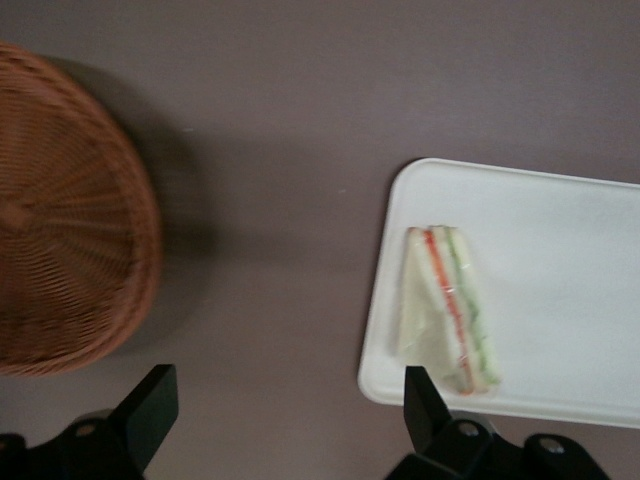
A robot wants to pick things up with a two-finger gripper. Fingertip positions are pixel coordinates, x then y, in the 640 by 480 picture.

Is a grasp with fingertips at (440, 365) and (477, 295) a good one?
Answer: No

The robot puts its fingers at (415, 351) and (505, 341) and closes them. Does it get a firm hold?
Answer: Yes

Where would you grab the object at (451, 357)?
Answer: [[417, 335], [495, 311]]

